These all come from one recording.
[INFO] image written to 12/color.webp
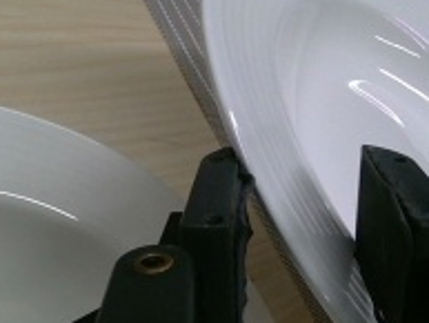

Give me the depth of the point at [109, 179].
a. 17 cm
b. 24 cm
a.
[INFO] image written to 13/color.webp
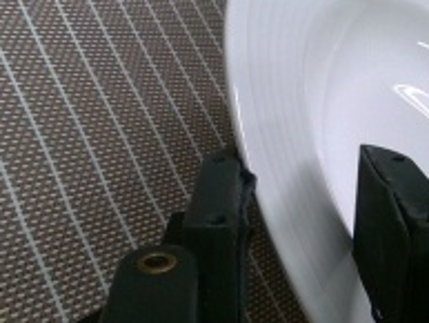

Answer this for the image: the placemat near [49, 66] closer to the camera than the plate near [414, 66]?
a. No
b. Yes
b.
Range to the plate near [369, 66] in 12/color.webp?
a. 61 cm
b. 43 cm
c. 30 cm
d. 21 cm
d.
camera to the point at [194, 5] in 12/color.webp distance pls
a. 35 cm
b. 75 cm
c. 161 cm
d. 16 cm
a.
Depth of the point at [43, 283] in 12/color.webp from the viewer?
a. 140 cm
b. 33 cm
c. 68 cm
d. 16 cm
d.
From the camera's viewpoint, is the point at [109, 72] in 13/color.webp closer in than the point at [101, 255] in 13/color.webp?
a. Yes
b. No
b.
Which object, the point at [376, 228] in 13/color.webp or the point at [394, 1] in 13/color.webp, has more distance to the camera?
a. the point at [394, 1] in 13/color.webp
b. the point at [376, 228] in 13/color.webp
a.
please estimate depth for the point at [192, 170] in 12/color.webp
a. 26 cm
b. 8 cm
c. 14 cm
a.
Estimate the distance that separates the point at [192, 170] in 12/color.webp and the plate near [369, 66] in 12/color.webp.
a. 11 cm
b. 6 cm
a.
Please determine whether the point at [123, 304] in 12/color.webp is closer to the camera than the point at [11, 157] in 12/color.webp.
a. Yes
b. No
a.
